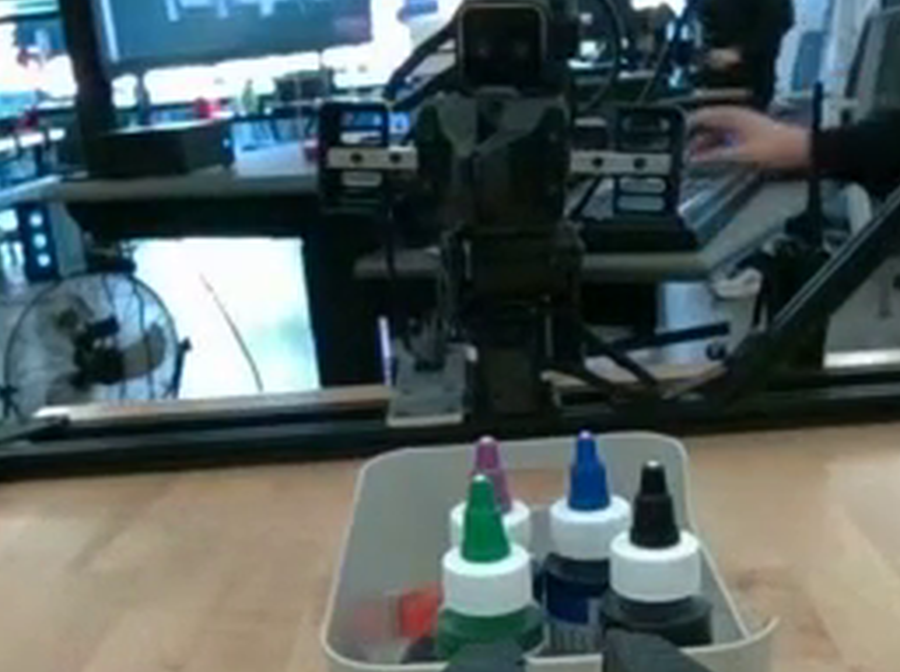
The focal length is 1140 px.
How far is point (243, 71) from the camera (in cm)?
142.3
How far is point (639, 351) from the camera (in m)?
0.910
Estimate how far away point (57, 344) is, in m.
3.402
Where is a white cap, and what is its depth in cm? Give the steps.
Pixel: (653, 572)
Endpoints: (611, 567), (702, 567)
Apparent size = 702 − 611 = 91 px
Real size ≈ 2.8 cm
Distance from the camera = focal length × real size ÷ apparent size = 1140 × 2.8 ÷ 91 = 35.1 cm
